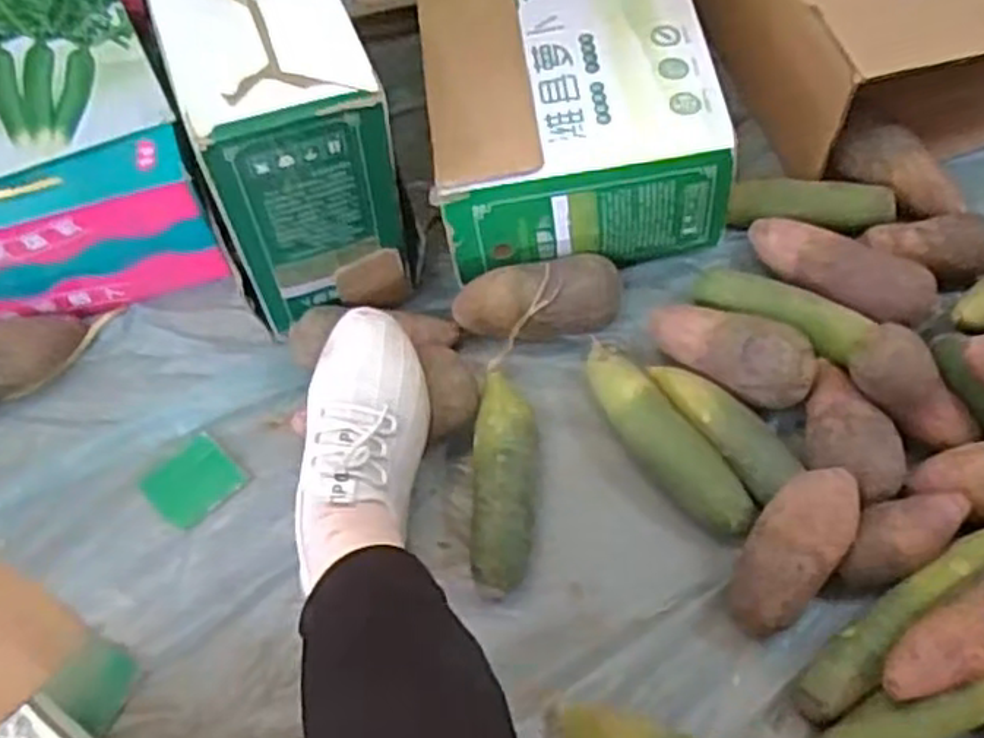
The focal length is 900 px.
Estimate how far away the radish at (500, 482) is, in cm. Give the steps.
Edges: (505, 376), (501, 597)
True size ~ 18.4 cm
Size in the image = sqrt((505 - 501)**2 + (597 - 376)**2) = 221 px
Depth = focal length * true size / size in the image = 900 * 18.4 / 221 = 74.9 cm
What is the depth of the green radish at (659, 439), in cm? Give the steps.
Edges: (585, 359), (745, 533)
True size ~ 20.3 cm
Size in the image = sqrt((745 - 585)**2 + (533 - 359)**2) = 236 px
Depth = focal length * true size / size in the image = 900 * 20.3 / 236 = 77.4 cm
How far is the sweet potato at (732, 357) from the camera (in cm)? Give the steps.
Edges: (655, 309), (812, 388)
True size ~ 15.2 cm
Size in the image = sqrt((812 - 655)**2 + (388 - 309)**2) = 176 px
Depth = focal length * true size / size in the image = 900 * 15.2 / 176 = 77.7 cm
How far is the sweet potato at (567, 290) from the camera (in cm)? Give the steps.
Edges: (452, 315), (622, 287)
True size ~ 15.7 cm
Size in the image = sqrt((622 - 452)**2 + (315 - 287)**2) = 172 px
Depth = focal length * true size / size in the image = 900 * 15.7 / 172 = 82.2 cm
